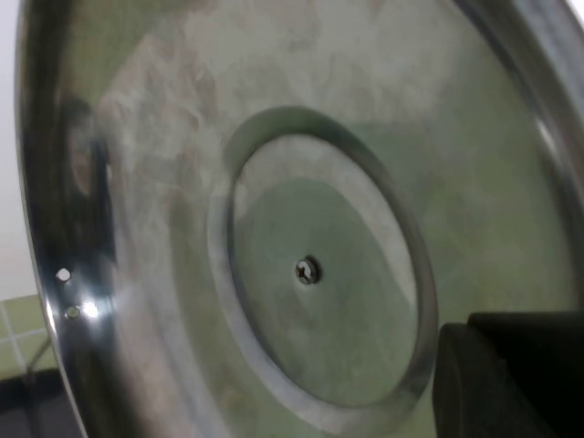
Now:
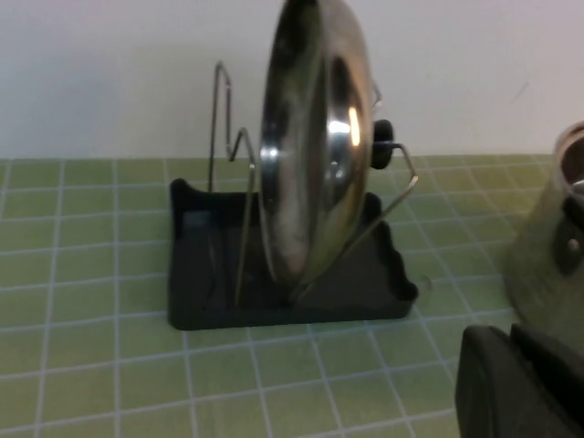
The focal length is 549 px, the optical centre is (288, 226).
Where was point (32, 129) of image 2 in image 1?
out of view
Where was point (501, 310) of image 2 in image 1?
out of view
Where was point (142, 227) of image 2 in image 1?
out of view
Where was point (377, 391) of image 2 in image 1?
out of view
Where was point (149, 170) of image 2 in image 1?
out of view
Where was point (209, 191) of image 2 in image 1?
out of view
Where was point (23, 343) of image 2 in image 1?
out of view
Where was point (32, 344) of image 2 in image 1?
out of view
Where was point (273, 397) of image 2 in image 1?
out of view
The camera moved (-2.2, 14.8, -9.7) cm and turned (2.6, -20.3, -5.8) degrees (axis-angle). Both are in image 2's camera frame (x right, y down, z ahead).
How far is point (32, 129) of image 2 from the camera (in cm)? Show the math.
In image 1: out of view, so can't triangulate
Depth by eye ≈ 57.8 cm
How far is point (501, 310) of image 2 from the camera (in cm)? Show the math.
In image 1: out of view, so can't triangulate
Depth by eye ≈ 51.0 cm
